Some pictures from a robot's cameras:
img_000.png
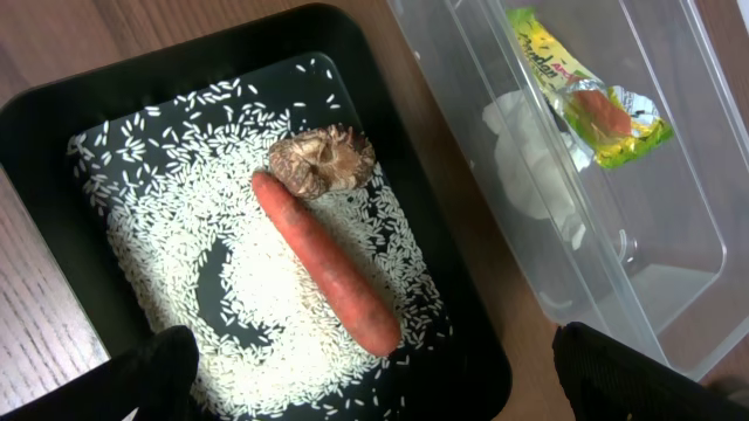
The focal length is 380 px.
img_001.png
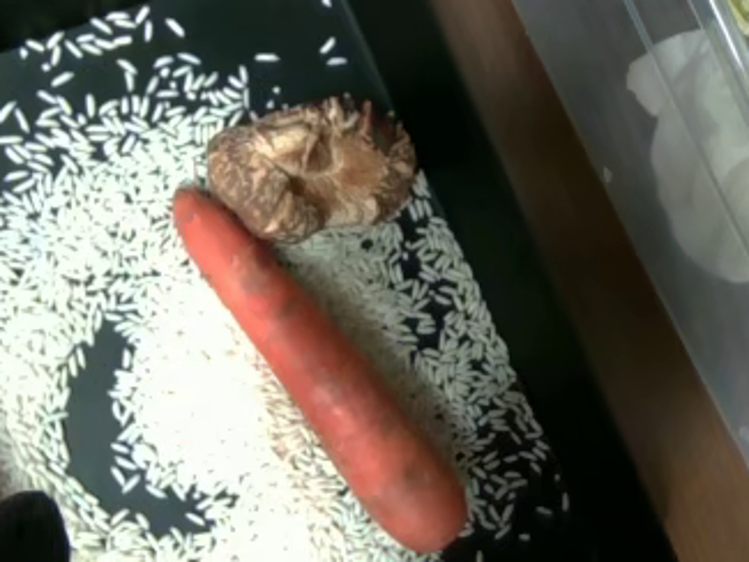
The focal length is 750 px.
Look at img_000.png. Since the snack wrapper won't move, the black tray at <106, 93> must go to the right in the image to meet it.
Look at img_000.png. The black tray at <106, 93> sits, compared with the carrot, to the left in the photo.
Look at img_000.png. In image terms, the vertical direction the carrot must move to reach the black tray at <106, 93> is up.
